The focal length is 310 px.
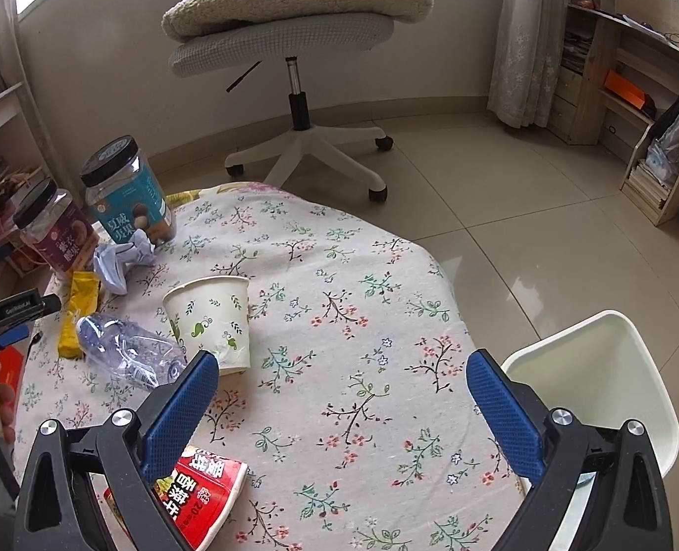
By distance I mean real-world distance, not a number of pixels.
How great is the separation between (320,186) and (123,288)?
679 millimetres

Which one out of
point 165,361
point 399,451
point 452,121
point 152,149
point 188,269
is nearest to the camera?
point 399,451

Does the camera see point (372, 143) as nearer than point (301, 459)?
No

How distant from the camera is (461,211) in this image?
30.84 inches

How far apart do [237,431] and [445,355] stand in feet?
0.646

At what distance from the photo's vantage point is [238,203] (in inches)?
17.00

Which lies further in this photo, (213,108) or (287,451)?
(213,108)

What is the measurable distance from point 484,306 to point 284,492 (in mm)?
537

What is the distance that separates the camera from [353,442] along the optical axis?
0.221 metres

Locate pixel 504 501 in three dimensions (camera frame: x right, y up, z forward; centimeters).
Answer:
(13.0, -18.1, 16.6)

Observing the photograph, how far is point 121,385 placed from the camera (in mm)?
260

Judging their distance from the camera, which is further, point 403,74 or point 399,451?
point 403,74

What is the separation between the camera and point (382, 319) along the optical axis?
0.957 feet

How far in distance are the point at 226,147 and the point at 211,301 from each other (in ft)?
3.733

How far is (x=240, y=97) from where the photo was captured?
1022 millimetres

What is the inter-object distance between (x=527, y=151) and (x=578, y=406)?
1059 mm

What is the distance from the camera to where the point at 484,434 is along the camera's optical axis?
8.18 inches

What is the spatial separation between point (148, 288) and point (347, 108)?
3.703ft

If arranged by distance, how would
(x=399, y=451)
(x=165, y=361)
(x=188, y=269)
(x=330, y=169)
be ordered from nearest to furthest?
(x=399, y=451) → (x=165, y=361) → (x=188, y=269) → (x=330, y=169)

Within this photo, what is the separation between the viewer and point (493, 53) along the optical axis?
1021 mm

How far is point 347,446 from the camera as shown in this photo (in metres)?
0.219

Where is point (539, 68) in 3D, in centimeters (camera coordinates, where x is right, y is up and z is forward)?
(82.6, 85.5, 83.8)

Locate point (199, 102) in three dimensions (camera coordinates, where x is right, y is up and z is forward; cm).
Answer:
(-55.9, 68.4, 98.1)
